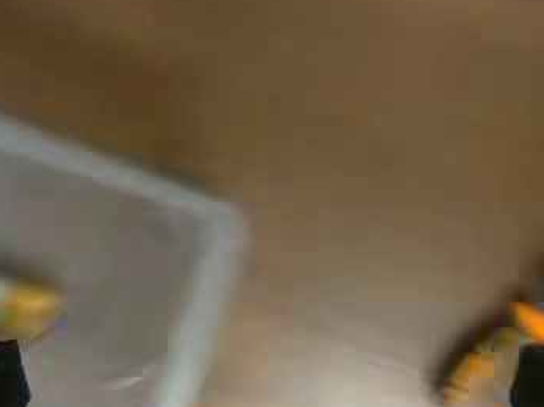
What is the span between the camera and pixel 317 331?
0.394 metres

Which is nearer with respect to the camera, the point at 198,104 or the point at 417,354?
the point at 198,104

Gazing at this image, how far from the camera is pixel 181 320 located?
38.5 centimetres

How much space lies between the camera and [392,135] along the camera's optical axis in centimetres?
38.4

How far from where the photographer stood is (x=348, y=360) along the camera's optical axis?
0.398 meters

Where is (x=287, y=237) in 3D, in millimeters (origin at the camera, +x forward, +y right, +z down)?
(386, 12, 25)

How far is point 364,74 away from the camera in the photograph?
1.244 feet

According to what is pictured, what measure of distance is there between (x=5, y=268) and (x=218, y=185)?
16.9 cm

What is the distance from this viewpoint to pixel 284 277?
1.274ft

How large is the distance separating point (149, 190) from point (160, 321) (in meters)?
0.099

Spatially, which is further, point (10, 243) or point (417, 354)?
point (417, 354)

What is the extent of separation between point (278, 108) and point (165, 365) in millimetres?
211

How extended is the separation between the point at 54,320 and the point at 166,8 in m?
0.245

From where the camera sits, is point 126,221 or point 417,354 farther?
point 417,354

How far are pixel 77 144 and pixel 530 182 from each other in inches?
13.59

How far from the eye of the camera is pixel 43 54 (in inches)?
14.19

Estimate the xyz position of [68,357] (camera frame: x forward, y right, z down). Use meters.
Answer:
(0.382, -0.153, 0.115)

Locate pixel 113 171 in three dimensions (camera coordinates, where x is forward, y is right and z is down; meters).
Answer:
(0.372, -0.117, -0.024)

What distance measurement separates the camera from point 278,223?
38.4cm

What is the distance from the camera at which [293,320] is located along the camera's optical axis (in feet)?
1.285

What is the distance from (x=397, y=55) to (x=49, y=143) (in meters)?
0.266
